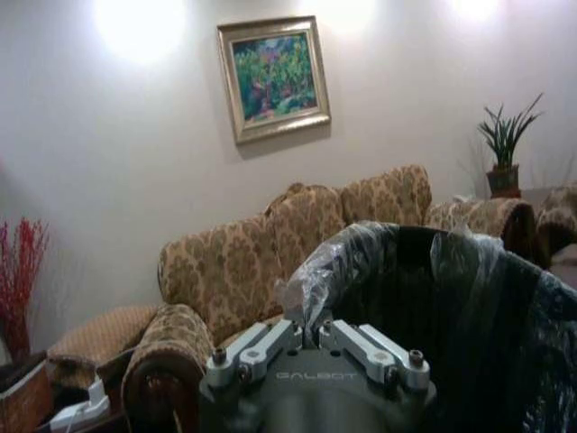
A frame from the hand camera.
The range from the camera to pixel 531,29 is 314 cm.
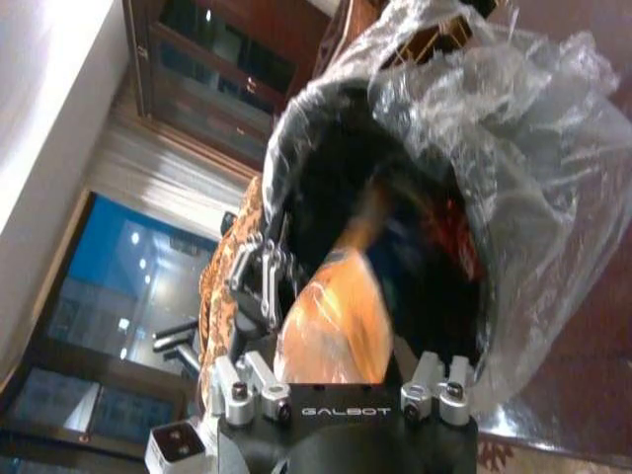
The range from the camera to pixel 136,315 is 324 cm.
